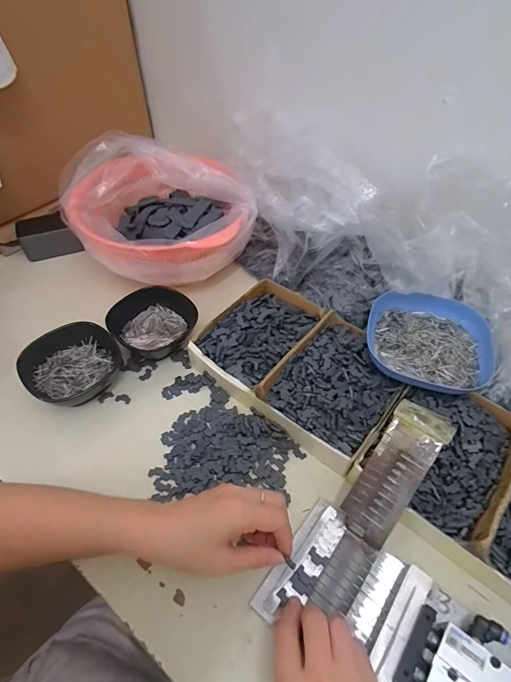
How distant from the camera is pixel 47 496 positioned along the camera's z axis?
0.324m

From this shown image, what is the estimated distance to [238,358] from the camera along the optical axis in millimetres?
476

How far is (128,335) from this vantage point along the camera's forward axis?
0.504m

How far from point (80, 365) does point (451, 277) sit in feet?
1.601

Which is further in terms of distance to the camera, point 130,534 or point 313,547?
point 313,547

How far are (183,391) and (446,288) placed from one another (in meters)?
0.373

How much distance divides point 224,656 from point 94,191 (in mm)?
591

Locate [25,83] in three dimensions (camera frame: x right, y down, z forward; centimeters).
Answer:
(-38.0, -42.5, 63.4)

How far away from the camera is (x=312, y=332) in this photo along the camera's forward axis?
1.550 ft

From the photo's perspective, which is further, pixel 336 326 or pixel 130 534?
pixel 336 326

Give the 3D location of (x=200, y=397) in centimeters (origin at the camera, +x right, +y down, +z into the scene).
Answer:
(-6.8, 7.0, 47.3)

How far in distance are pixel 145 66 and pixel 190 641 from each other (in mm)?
916

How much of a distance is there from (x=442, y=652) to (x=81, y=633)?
1.322ft

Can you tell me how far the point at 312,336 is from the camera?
1.548 feet

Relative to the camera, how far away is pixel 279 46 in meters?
0.570

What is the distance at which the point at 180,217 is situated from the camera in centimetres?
57.5

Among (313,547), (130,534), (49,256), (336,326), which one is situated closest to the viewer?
(130,534)

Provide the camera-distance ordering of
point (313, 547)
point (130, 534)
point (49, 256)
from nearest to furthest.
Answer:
point (130, 534)
point (313, 547)
point (49, 256)

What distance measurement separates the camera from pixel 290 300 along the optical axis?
0.545m

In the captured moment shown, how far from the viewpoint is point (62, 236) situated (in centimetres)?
61.1

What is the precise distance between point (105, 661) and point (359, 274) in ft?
1.839

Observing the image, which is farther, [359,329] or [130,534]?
[359,329]

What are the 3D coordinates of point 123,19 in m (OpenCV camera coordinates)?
(-0.221, -0.539, 0.646)
